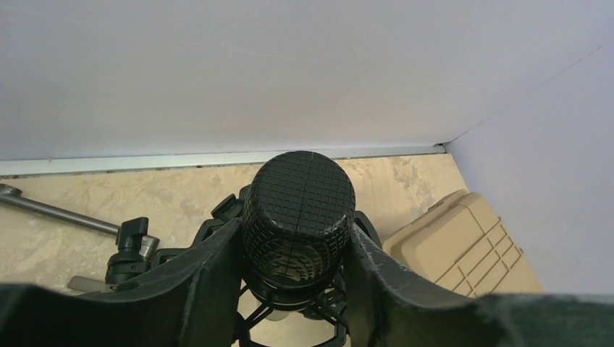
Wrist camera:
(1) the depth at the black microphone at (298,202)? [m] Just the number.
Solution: 0.103
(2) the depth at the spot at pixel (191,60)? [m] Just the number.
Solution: 0.345
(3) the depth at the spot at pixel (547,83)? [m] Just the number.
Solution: 0.690
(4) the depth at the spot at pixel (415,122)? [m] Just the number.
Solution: 0.689
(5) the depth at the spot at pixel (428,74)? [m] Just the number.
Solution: 0.508
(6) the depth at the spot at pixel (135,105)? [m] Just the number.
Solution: 0.386
